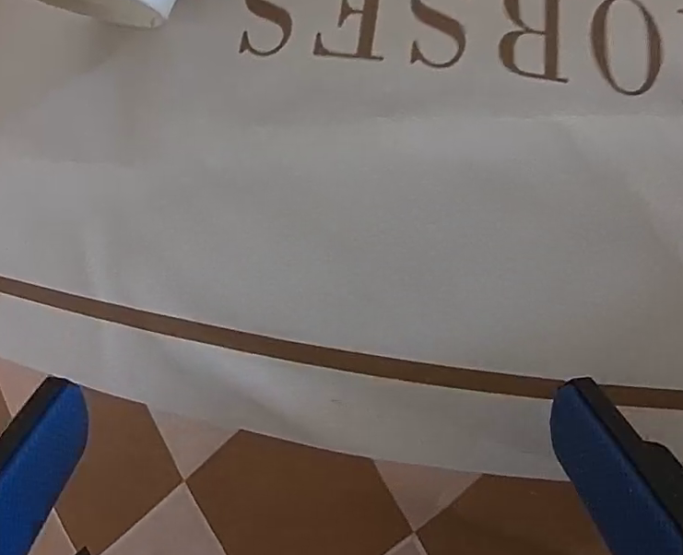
Q: Camera-to-point x=95, y=99 range (mm)? Answer in JSON.
A: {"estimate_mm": 153}
Q: What depth does the camera see point x=411, y=485 at (mm)? Answer in JSON.
A: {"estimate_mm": 136}
Q: How far away does point x=169, y=5 sit from the point where this was shot (mm)? Answer in JSON.
A: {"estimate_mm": 130}
Q: From this vantage point, how far off is point x=542, y=438 (mm)? Answer in JSON.
A: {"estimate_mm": 131}
Q: Point x=191, y=173 is how far from the camera (mm)? Answer in JSON.
A: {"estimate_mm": 147}
Q: Looking at this photo, what's the depth of point x=412, y=103 (mm)? Answer in JSON.
A: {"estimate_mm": 138}
Q: How far off is point x=412, y=103 from point x=169, y=5 (mm)? Answer in JSON.
A: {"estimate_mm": 69}
